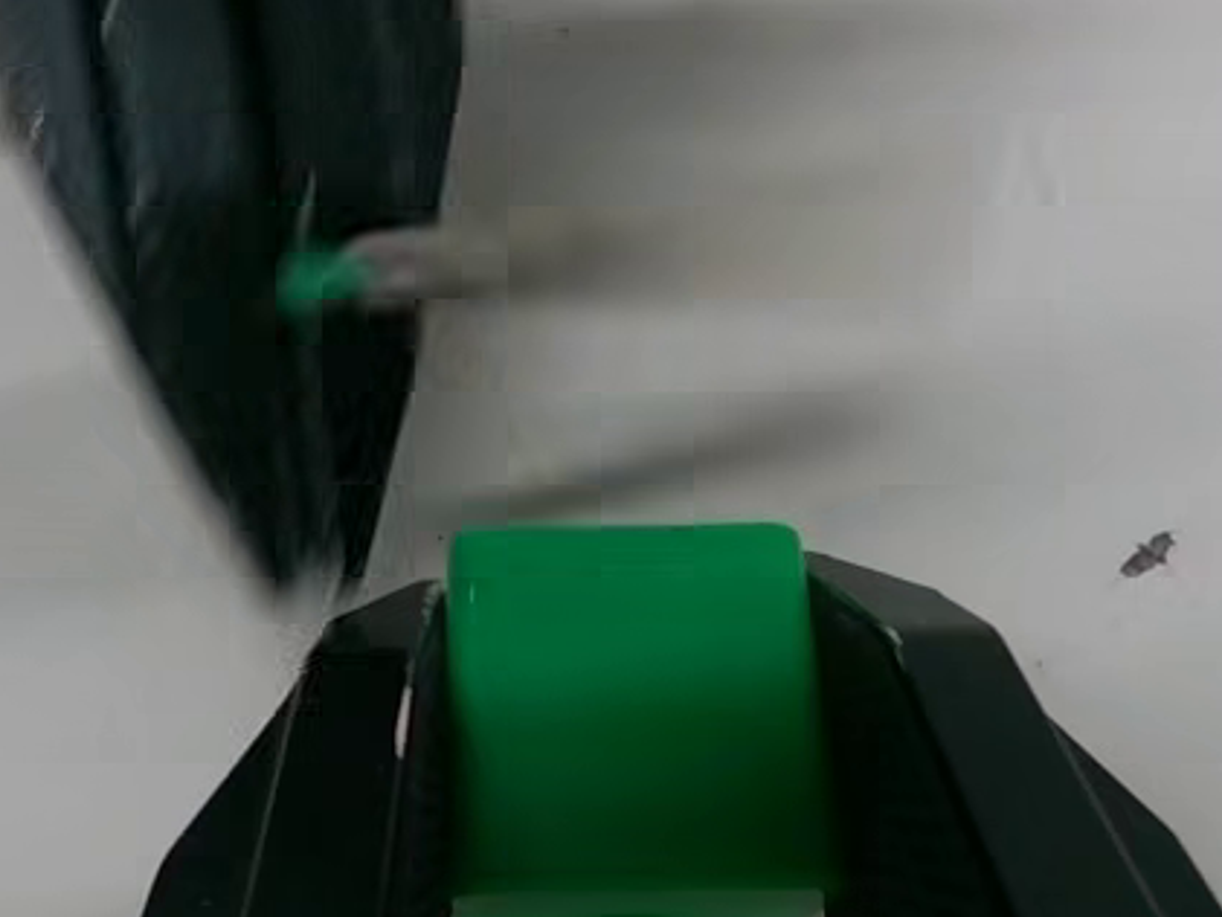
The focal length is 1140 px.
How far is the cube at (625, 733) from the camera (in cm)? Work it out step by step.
Actual span ≈ 2.5 cm
Opposite edges: (458, 738), (818, 729)
Span in the image = sqrt((818 - 458)^2 + (738 - 729)^2) = 360 px
Depth = focal length * actual span / span in the image = 1140 * 2.5 / 360 = 7.9 cm
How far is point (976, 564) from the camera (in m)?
0.12
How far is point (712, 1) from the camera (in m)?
0.14
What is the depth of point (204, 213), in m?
0.07
